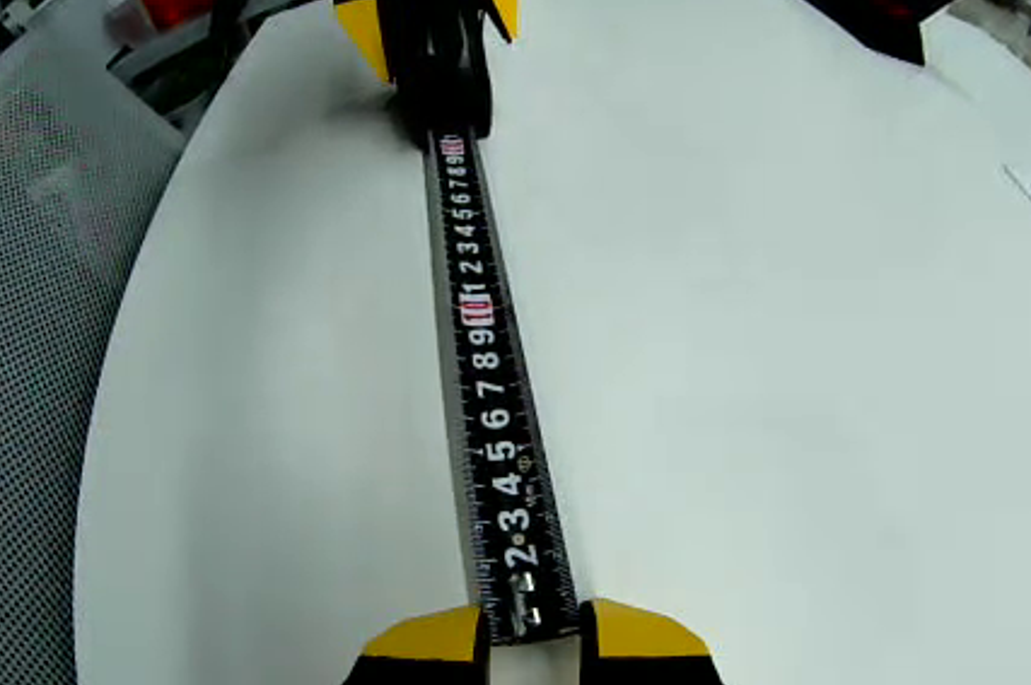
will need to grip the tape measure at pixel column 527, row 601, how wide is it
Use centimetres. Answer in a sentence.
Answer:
That'd be about 2.5 cm.
